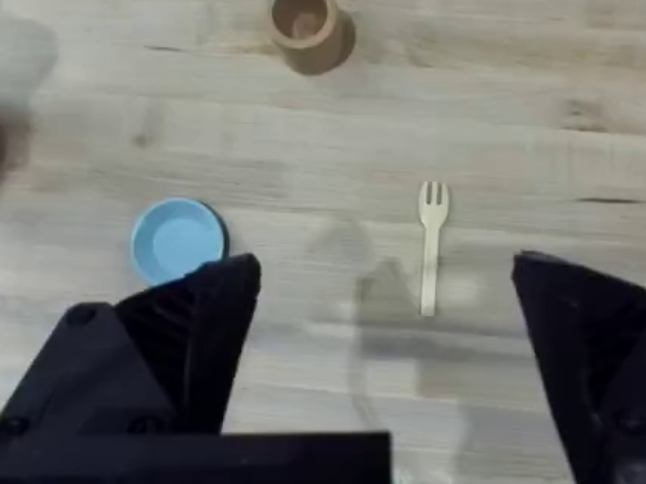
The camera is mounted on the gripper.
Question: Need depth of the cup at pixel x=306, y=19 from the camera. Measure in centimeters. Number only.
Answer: 46.6

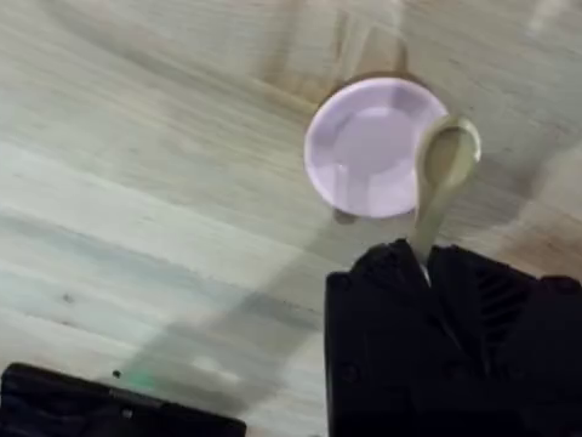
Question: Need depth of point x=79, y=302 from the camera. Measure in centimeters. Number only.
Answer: 32.4

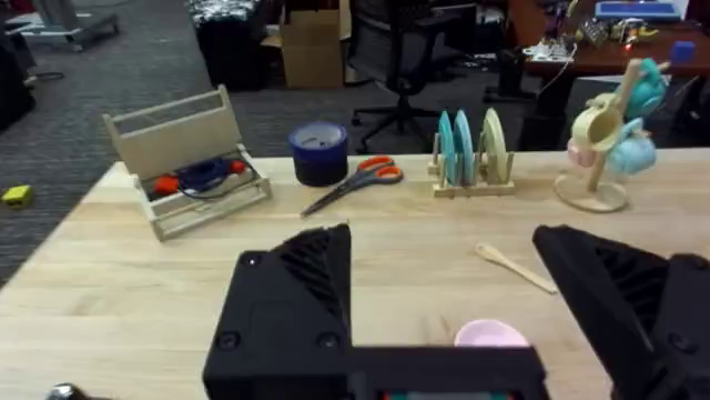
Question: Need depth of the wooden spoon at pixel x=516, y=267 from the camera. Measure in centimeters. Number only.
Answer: 52.3

